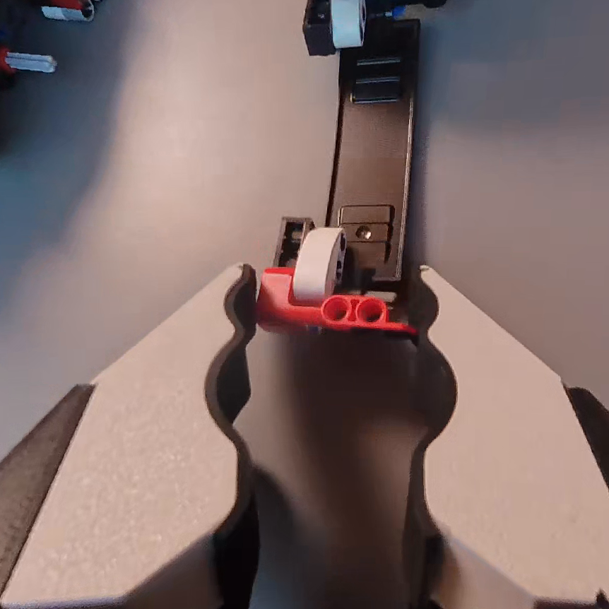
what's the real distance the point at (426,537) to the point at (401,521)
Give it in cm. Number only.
7.1
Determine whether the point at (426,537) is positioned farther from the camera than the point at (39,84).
No.
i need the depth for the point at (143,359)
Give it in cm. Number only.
10.1
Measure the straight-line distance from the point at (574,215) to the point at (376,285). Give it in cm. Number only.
5.8
